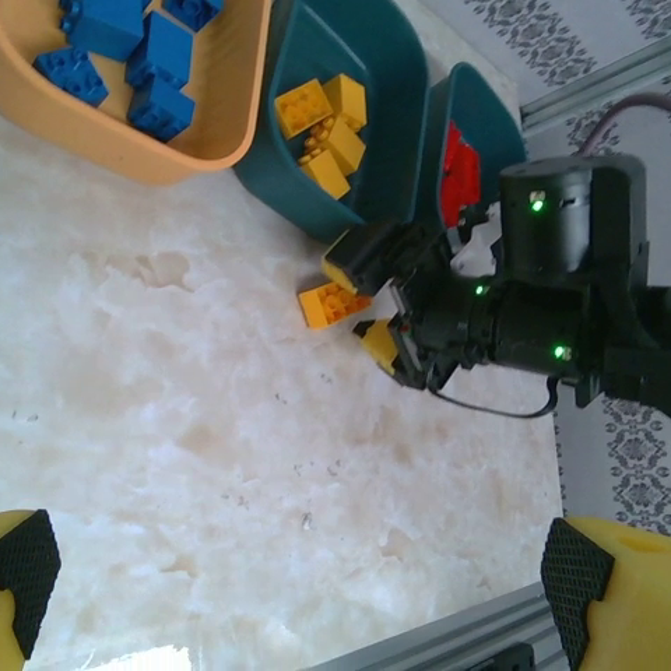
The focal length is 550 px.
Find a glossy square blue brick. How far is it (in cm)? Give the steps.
Location: (160, 112)
Opposite edges: (135, 96), (188, 123)
Apparent span = √((188 − 135)² + (123 − 96)²) = 59 px
True span ≈ 3.8 cm
Depth = focal length × true span / apparent span = 550 × 3.8 / 59 = 35.4 cm
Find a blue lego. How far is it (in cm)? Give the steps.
Location: (162, 55)
Opposite edges: (138, 49), (191, 54)
Apparent span = √((191 − 138)² + (54 − 49)²) = 53 px
True span ≈ 3.5 cm
Depth = focal length × true span / apparent span = 550 × 3.5 / 53 = 36.3 cm
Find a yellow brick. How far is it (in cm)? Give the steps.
Location: (302, 105)
Opposite edges: (292, 89), (310, 126)
Apparent span = √((310 − 292)² + (126 − 89)²) = 41 px
True span ≈ 3.3 cm
Depth = focal length × true span / apparent span = 550 × 3.3 / 41 = 44.3 cm
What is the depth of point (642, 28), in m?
0.73
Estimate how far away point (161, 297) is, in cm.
36.6
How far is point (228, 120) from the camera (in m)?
0.37
